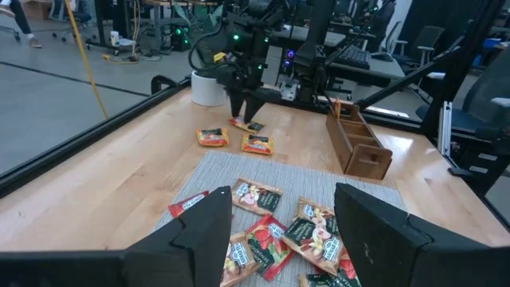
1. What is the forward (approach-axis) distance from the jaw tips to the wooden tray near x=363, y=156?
about 332 millimeters
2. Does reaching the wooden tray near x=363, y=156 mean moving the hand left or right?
right
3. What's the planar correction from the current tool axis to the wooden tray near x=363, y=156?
right by 179 millimeters, down by 120 millimeters
